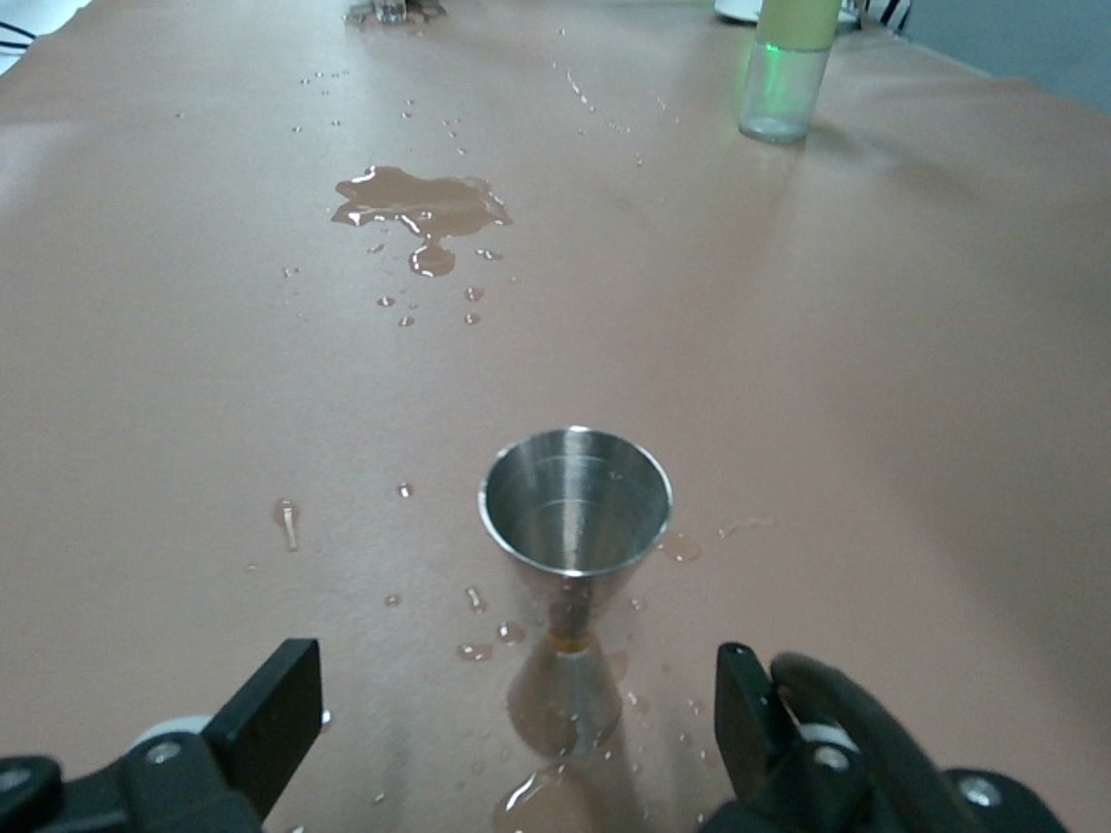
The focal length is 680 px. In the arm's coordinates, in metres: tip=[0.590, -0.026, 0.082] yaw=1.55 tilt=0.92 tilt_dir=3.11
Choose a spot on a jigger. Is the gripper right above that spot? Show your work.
Jigger: pixel (575, 575)
Where the gripper would land: (528, 802)
Offset right in the image ~ 0.014 m
Offset up in the image ~ 0.015 m
Image right, in the arm's axes = (cos(yaw), sin(yaw)) = (cos(1.55), sin(1.55)) = (0.021, 1.000)
Image up, in the arm's axes = (-sin(yaw), cos(yaw)) = (-1.000, 0.021)
Move = offset right * image right + offset up * image up = 0.014 * (0.021, 1.000) + 0.015 * (-1.000, 0.021) = (-0.015, 0.014) m
Goal = tip + move = (0.590, -0.026) + (-0.015, 0.014) = (0.575, -0.012) m
Length of the move = sqrt((-0.015)**2 + 0.014**2) = 0.021 m
Lined up (within 0.02 m)? 0.021 >= 0.02, so no
